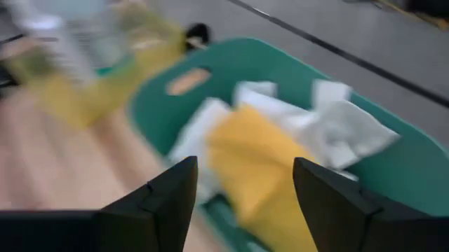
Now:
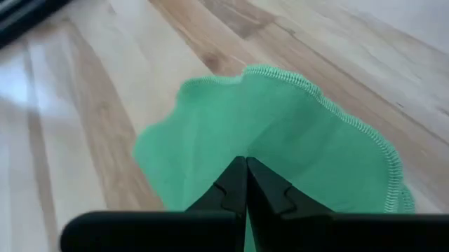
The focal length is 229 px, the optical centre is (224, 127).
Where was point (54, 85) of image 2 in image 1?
out of view
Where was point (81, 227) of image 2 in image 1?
on the gripper
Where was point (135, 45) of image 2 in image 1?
out of view
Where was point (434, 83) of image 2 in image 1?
out of view
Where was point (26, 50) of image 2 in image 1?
out of view
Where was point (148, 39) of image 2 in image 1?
out of view
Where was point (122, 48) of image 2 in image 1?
out of view
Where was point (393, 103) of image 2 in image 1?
out of view
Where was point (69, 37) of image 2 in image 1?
out of view
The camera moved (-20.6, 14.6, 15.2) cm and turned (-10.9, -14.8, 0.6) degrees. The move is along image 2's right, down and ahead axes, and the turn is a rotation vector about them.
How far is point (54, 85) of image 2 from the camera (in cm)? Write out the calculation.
Same point in image 1: out of view, so can't triangulate
Depth ≈ 27.3 cm
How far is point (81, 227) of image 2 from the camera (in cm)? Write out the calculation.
Same point in image 1: it moves with the camera, so can't triangulate
Depth ≈ 3.6 cm
